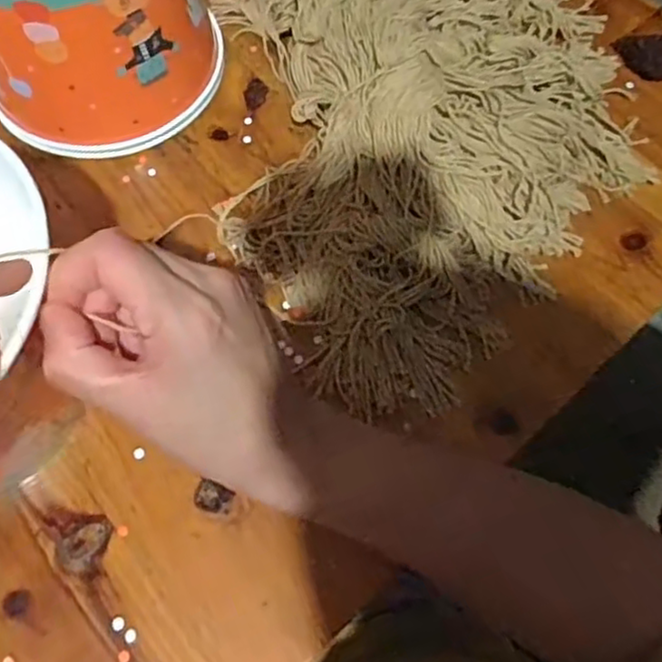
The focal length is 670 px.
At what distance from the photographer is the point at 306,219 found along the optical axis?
395 millimetres

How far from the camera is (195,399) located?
0.825ft

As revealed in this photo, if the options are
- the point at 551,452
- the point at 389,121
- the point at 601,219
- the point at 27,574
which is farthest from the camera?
the point at 551,452

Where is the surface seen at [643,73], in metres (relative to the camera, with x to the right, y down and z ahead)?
(0.222, -0.183, 0.457)

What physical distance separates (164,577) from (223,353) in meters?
0.153

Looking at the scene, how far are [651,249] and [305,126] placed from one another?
0.232m

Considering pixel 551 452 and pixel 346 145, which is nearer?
pixel 346 145

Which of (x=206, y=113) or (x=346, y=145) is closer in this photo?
(x=346, y=145)

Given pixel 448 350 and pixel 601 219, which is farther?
pixel 601 219

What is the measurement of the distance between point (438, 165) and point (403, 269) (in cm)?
6.4

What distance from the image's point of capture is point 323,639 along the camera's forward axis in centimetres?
34.4

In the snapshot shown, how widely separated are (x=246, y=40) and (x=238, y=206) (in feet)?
0.466

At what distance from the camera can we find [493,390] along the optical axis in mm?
383

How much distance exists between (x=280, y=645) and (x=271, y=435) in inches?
4.95

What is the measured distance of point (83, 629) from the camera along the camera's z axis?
1.111 feet

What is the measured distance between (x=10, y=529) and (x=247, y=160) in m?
0.248

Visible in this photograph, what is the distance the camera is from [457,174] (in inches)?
14.89

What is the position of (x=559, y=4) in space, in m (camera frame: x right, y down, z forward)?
(0.175, -0.249, 0.481)

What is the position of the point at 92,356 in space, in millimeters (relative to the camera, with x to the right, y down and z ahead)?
(-89, 9, 251)

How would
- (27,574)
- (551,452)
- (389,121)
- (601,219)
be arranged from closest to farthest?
1. (27,574)
2. (389,121)
3. (601,219)
4. (551,452)

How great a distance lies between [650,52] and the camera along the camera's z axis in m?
0.447

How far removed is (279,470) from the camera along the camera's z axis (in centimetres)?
27.7

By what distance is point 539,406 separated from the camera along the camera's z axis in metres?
0.387
